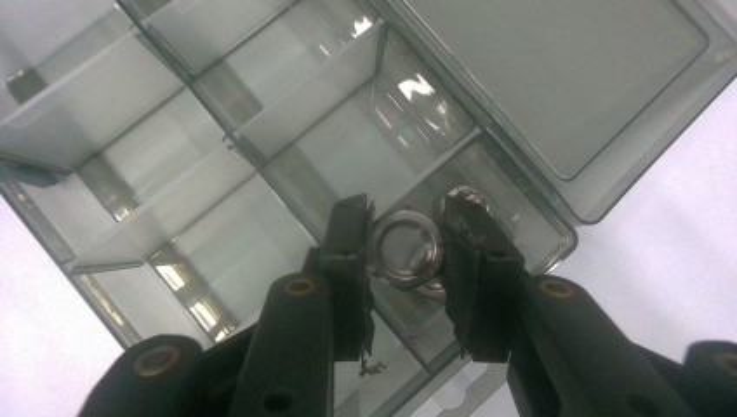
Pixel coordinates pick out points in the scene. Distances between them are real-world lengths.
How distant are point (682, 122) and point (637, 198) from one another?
0.040m

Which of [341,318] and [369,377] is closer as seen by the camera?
[341,318]

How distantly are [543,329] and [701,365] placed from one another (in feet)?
0.068

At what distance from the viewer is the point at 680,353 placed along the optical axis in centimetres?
15.9

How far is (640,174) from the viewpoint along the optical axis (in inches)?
6.47

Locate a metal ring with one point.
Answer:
[404,245]

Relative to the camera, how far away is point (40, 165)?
0.139 metres

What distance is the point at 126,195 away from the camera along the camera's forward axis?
0.156 metres

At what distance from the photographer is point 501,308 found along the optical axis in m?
0.075

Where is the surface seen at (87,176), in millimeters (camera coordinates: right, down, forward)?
(-116, -13, 156)

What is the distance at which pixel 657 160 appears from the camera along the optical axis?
0.542 ft

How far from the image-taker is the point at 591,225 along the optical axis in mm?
162

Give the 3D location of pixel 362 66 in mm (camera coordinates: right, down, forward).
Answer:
(-2, -54, 144)

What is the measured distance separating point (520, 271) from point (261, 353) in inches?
1.94

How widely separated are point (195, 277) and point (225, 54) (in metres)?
0.095

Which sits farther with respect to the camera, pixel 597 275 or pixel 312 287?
pixel 597 275

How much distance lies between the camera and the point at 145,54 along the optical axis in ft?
0.428

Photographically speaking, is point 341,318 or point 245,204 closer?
point 341,318
